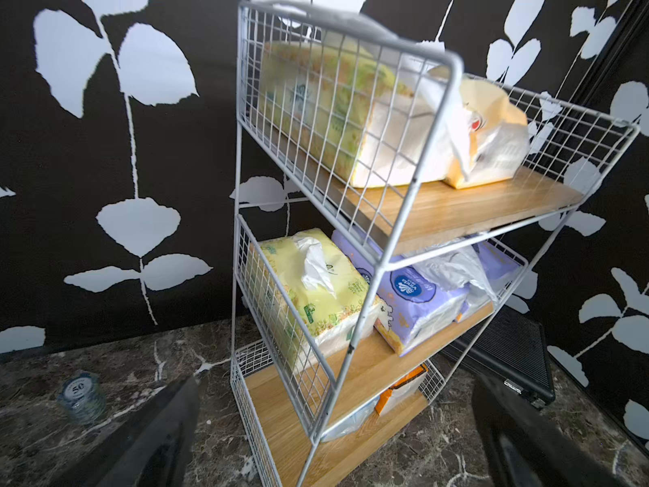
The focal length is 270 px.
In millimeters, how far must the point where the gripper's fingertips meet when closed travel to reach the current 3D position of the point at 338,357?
171

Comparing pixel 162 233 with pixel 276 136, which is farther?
pixel 162 233

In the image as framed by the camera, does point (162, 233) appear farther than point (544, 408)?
No

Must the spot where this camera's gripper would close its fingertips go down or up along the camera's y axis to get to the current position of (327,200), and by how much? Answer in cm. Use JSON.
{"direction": "up", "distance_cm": 7.1}

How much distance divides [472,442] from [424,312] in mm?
387

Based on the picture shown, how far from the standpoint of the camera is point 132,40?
0.988 ft

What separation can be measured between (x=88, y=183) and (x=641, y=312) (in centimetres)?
102.8

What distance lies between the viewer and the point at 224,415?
1.424 feet

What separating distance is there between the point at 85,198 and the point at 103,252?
0.289 feet

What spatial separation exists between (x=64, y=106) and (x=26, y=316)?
32.3 cm

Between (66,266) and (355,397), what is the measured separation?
45.1 centimetres

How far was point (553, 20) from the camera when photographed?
46.9cm

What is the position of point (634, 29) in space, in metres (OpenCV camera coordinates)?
(0.640, -0.412, 0.514)

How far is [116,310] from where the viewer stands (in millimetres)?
495

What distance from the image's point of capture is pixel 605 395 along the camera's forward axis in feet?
2.031

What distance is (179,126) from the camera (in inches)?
14.37

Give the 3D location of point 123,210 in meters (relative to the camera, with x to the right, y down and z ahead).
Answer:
(-0.283, -0.044, 0.404)

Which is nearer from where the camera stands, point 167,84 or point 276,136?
point 276,136

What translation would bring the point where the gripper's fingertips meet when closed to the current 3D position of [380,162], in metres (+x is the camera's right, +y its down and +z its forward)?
(0.022, -0.086, 0.036)

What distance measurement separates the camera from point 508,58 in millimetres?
481

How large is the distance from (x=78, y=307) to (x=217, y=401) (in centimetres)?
26.5

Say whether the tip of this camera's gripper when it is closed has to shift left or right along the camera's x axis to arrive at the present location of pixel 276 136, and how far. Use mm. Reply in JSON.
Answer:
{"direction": "left", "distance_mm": 39}

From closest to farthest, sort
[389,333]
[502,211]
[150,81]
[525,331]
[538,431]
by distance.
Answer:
[538,431] < [502,211] < [389,333] < [150,81] < [525,331]

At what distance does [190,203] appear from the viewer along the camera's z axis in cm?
43.3

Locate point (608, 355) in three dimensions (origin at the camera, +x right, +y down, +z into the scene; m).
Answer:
(0.670, 0.247, 0.609)

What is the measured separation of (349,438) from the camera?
0.428 meters

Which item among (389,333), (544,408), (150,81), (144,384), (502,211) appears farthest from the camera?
(544,408)
